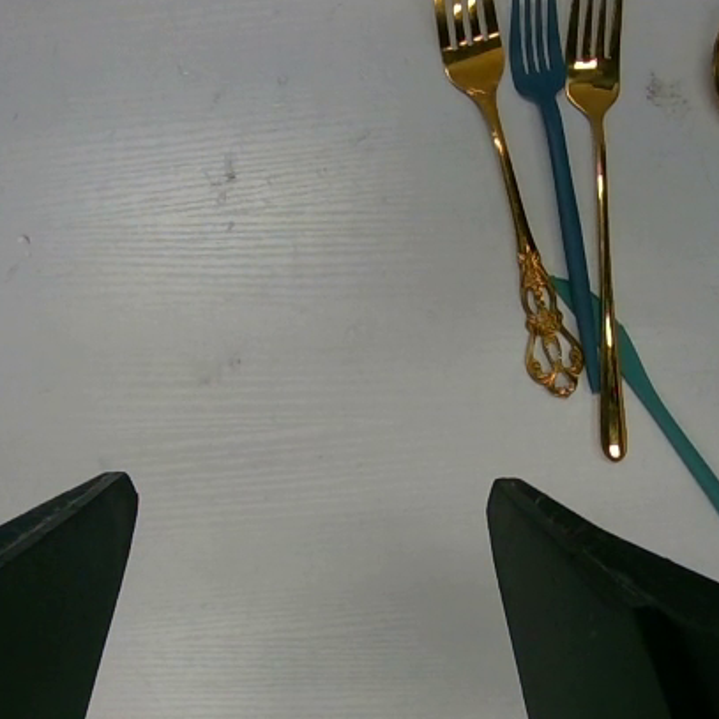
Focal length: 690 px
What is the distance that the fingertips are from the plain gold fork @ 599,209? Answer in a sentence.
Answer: The plain gold fork @ 599,209 sits 22.1 centimeters from the gripper's fingertips.
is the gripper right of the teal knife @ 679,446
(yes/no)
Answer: no
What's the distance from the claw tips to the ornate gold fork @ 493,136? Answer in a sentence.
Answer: The gap from the gripper tips to the ornate gold fork @ 493,136 is around 21.7 centimeters.
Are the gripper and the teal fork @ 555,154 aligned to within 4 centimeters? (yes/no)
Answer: no
